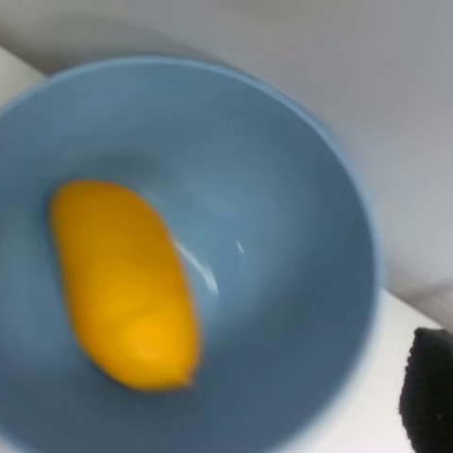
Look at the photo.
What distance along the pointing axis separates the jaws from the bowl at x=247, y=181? 7.4 in.
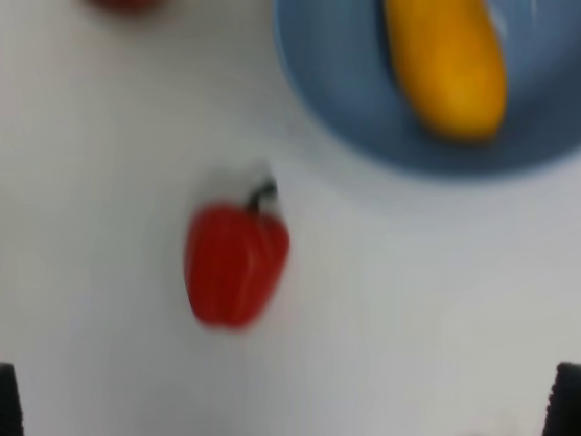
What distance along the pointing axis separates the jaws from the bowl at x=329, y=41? 12.0 in.
